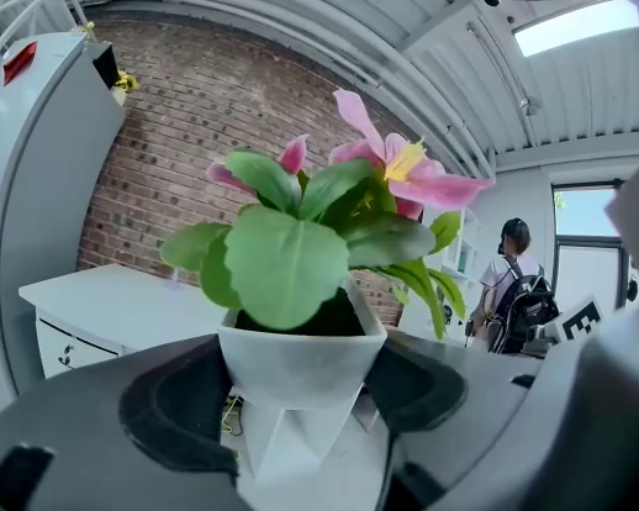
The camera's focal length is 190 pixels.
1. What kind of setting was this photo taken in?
It was taken indoors, in a room with a brick wall and a white metal ceiling.
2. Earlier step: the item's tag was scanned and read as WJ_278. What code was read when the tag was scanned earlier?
The code read from the tag was WJ_278.
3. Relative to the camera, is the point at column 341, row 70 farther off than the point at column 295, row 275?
Yes.
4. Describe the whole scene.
A potted plant with broad green leaves and pink flowers sits in a white planter between the dark-edged jaws of a gripper. Behind it are a brick wall, white furniture and a white ceiling with pipes. On the right, a person with a dark backpack stands near a window.
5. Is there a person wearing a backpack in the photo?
Yes, on the right.
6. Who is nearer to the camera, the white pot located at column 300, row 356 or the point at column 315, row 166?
white pot located at column 300, row 356
